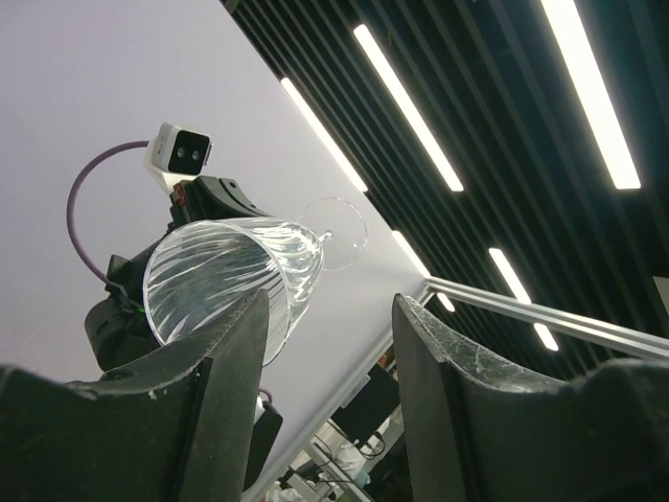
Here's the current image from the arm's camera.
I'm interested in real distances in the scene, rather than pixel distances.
Operator: Judging from the image, how far is pixel (x=443, y=187) from pixel (x=468, y=267)?
Robot: around 0.93 m
Operator: Distance of pixel (x=66, y=236) from camera < 2 m? Return a boolean.
Robot: true
Operator: What's the depth of pixel (x=523, y=164) in this frame?
Robot: around 2.26 m
Operator: Is it the case that pixel (x=79, y=286) lies farther from the camera than pixel (x=438, y=31)? Return a boolean.
Robot: false
Operator: Could you work out the distance between pixel (x=523, y=164) and pixel (x=438, y=31)?
Robot: around 0.84 m
Operator: Are the camera and pixel (x=468, y=267) separated by more than 8 m? Return a boolean.
Robot: false
